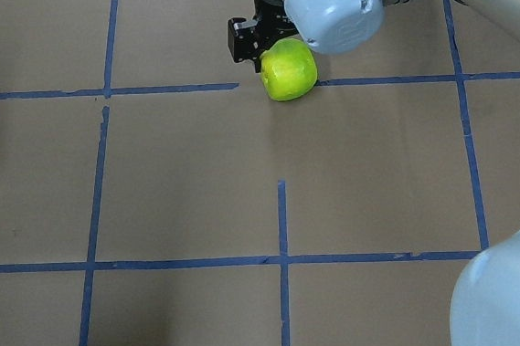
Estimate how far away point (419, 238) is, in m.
0.790
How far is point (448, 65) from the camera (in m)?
0.883
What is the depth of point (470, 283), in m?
0.260
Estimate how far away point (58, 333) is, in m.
0.766
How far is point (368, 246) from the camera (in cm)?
78.9
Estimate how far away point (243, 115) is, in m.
0.867
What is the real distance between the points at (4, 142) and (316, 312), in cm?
47.3
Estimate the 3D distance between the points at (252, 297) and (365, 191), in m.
0.193
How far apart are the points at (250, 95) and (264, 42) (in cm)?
10.1
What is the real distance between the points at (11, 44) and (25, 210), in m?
0.257
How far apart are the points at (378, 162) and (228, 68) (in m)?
0.245
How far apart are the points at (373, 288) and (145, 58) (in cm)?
43.8
